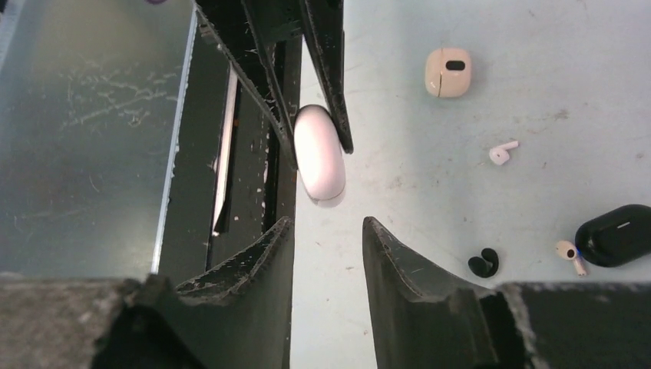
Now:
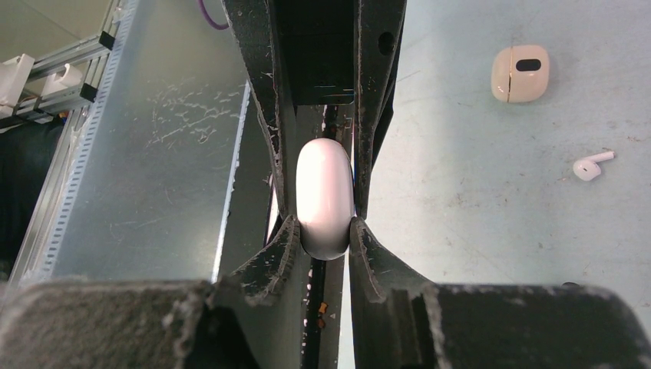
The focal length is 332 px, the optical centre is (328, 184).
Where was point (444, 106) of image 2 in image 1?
[383, 98]
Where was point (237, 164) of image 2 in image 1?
[177, 148]
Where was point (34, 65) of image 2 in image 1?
out of view
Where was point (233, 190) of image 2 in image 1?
[173, 176]
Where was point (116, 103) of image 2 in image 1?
[14, 77]
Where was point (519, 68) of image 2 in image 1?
[448, 67]
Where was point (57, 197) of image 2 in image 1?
out of view
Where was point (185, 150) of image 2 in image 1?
[112, 133]
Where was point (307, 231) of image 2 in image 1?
moved
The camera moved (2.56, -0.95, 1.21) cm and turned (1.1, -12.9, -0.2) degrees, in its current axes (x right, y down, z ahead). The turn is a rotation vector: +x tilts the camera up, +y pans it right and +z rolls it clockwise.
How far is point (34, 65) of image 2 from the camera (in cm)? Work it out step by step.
In image 1: out of view, so can't triangulate
Estimated depth ~ 77.8 cm
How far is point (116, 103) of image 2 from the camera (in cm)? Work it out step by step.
In image 1: (14, 77)
Lens distortion: small
Without the rotation = (14, 77) rotated by (-1.1, 12.9, 0.2) degrees = (134, 99)
Disparity in x = 134 - 116 = 18 px
Pixels from centre = 134 - 328 = -194 px
Depth = (focal length * move right - pixels from centre * move ahead) / disparity = (332 * 2.56 - (-194) * 1.21) / 18 = (849.92 - (-234.74)) / 18 = 1084.66 / 18 = 60.3 cm
